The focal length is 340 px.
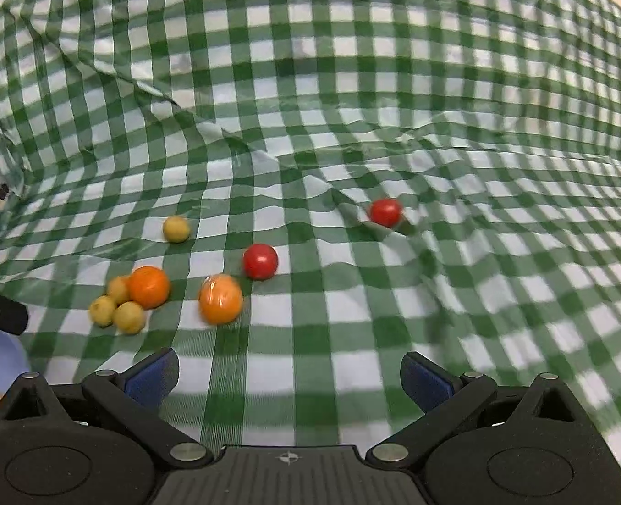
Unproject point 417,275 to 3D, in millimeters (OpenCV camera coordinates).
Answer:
(93, 19, 288)

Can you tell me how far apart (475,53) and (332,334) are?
1.678ft

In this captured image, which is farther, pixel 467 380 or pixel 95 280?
pixel 95 280

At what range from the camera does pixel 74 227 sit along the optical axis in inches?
13.94

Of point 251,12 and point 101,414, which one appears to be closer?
point 101,414

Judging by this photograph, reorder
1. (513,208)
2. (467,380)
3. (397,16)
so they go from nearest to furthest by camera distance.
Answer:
1. (467,380)
2. (513,208)
3. (397,16)

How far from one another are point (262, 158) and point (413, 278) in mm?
246

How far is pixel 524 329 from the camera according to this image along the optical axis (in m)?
0.246

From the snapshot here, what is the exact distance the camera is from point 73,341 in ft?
0.776

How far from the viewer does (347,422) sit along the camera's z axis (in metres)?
0.196

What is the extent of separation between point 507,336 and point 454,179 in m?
0.232

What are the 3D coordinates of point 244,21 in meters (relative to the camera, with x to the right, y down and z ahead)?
(-0.089, -0.336, 0.409)

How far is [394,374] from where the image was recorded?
221mm

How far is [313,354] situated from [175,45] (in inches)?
18.10

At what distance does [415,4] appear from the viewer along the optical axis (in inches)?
16.31

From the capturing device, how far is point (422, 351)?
0.768 ft

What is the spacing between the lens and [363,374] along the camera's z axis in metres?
0.223

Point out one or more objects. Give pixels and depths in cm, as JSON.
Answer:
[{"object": "checked cloth", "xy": [339, 102], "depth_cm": 48.8}]
